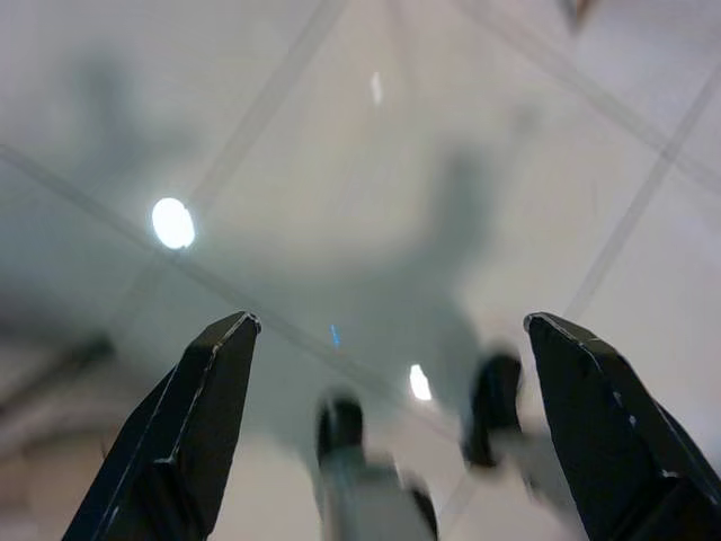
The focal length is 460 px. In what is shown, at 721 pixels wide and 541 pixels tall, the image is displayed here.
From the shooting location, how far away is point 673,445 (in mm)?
68

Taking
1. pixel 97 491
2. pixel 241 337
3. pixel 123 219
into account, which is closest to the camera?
pixel 97 491

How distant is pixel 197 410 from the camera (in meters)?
0.075

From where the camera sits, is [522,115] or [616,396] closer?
[616,396]

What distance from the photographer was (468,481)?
67.5cm

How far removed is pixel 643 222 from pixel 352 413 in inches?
21.63

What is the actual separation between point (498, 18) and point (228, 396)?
0.777m

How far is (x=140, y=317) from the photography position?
25.47 inches

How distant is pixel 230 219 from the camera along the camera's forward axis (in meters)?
0.657

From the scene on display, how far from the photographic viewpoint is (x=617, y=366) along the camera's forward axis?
3.22 inches

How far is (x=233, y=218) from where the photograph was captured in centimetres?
65.7

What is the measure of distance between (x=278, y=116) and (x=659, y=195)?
61.5 cm

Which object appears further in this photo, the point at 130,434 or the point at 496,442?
the point at 496,442

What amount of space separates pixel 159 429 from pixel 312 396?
612 millimetres

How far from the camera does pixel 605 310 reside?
0.718 meters

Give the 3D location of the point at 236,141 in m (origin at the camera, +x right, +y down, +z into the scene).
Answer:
(-0.192, -0.178, 0.660)

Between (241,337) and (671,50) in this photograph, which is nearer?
(241,337)

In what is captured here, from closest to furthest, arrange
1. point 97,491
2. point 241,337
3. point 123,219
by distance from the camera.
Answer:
point 97,491 < point 241,337 < point 123,219

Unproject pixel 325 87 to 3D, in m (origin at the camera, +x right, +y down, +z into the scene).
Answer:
(-0.065, -0.262, 0.676)

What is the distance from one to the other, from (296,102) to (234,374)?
63.7 cm

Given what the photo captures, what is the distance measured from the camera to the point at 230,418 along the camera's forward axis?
0.304 feet

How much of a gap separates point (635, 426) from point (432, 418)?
2.093 ft

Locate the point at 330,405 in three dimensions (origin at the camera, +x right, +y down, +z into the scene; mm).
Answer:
(-56, 203, 664)
